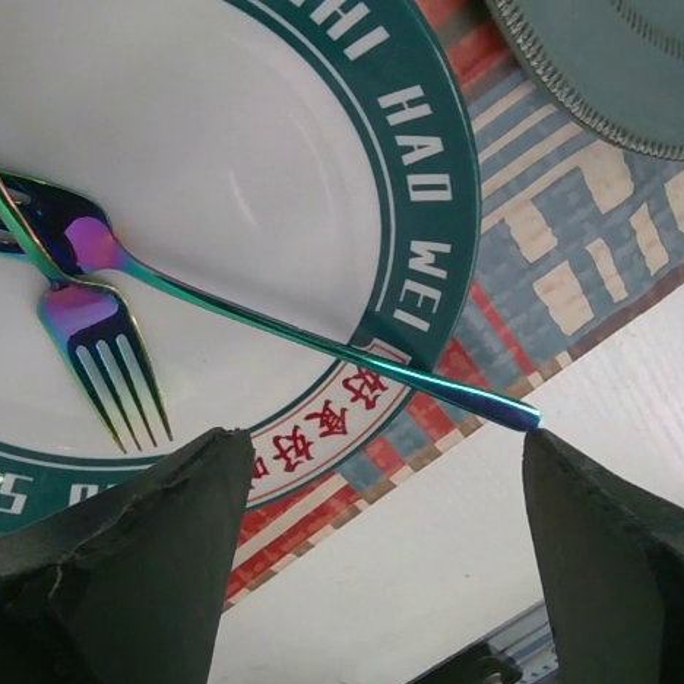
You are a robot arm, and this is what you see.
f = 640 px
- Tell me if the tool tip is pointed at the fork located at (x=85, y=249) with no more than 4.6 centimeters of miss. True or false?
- False
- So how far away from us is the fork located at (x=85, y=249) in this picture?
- 16.9 centimeters from the camera.
